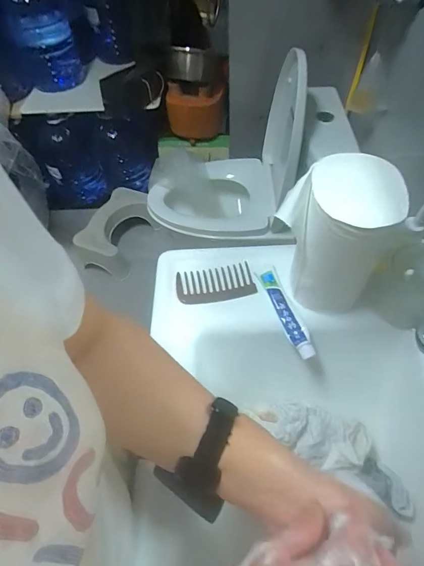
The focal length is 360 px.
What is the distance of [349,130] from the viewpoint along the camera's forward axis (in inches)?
40.82

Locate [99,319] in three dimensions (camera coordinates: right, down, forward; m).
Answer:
(-0.089, 0.029, 0.285)

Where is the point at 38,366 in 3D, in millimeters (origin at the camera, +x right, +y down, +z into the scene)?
(-76, 37, 158)

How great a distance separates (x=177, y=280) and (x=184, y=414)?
302 mm

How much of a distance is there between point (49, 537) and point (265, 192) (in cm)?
137.1

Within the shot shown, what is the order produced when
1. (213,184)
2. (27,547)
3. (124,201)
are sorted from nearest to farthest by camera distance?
1. (27,547)
2. (213,184)
3. (124,201)

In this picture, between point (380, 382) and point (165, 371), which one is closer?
point (165, 371)

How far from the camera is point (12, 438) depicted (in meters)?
0.139

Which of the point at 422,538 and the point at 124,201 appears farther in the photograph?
the point at 124,201

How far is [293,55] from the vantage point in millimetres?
982

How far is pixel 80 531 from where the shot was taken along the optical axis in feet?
0.517

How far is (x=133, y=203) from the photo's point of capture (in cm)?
176.8

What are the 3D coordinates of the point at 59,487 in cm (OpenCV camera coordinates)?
(-6.3, 8.4, 14.8)

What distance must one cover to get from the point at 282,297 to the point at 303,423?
7.01 inches

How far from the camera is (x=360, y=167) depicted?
0.437 metres

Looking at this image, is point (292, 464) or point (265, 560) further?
point (292, 464)

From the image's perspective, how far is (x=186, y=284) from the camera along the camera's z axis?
0.567 meters

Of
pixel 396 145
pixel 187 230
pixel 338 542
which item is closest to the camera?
pixel 338 542

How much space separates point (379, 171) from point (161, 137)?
141.7 centimetres

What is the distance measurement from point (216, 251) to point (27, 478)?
1.613ft

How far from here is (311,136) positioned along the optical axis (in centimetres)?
111.5

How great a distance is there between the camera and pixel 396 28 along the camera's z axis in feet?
2.605

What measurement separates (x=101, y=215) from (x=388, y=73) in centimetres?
136.7
